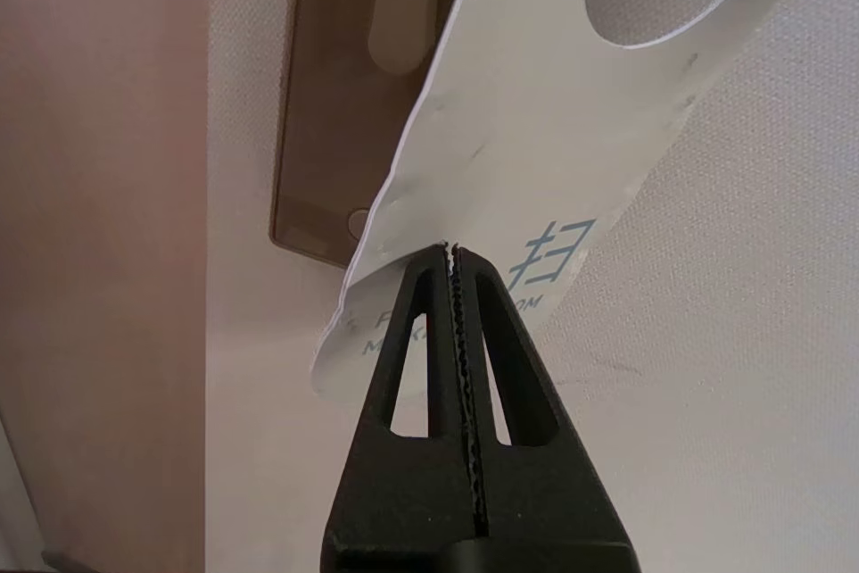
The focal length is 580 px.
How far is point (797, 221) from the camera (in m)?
0.183
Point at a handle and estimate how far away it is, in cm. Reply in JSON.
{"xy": [400, 26], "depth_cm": 16.4}
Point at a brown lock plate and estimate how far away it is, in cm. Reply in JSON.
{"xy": [328, 152], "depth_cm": 19.4}
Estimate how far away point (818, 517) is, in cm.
25.5
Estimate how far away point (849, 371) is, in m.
0.210
